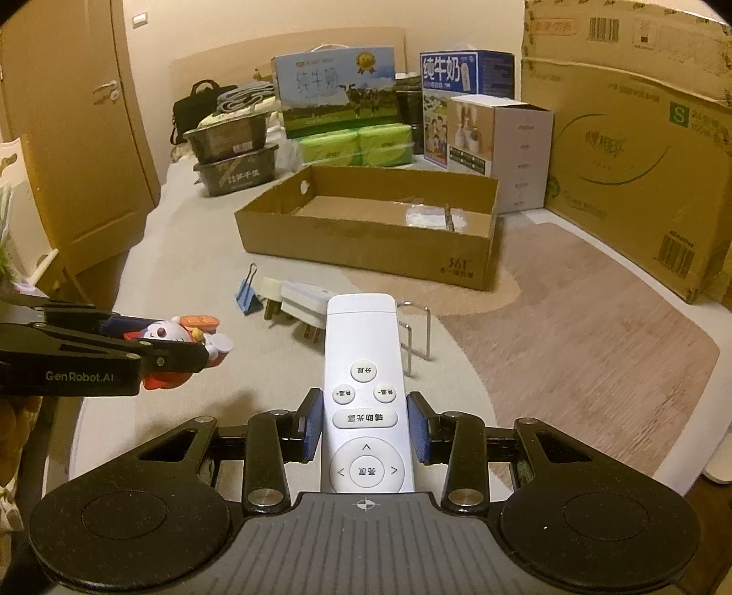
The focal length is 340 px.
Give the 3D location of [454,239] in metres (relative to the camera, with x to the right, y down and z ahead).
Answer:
(0.090, -0.078, 0.333)

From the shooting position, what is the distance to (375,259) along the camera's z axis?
1.275 feet

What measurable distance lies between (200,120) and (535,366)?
5.574 feet

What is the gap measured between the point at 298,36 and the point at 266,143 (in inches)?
46.88

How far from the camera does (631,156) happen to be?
323 mm

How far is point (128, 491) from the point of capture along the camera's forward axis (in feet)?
0.160

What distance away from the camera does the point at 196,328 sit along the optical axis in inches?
8.49

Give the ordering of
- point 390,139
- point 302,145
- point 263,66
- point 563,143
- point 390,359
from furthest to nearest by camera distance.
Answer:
1. point 263,66
2. point 390,139
3. point 302,145
4. point 563,143
5. point 390,359

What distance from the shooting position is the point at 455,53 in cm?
49.8

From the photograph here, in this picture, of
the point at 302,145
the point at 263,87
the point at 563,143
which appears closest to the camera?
the point at 563,143

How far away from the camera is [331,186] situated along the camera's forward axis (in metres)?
0.578

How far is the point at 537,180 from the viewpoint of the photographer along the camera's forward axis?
49.0cm

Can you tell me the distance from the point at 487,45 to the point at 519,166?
1.133 metres

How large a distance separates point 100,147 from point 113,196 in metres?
0.303

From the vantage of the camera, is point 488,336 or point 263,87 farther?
point 263,87

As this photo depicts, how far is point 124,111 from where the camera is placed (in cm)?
119.9

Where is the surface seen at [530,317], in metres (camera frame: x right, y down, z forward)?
(0.169, 0.000, 0.322)

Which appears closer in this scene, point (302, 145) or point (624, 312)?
point (624, 312)

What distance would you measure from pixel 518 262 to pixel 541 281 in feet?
0.149

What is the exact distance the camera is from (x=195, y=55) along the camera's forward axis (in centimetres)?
117.0

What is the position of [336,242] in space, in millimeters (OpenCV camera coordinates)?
(-34, -87, 393)

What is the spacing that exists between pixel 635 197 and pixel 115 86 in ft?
6.765

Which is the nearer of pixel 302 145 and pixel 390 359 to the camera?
pixel 390 359
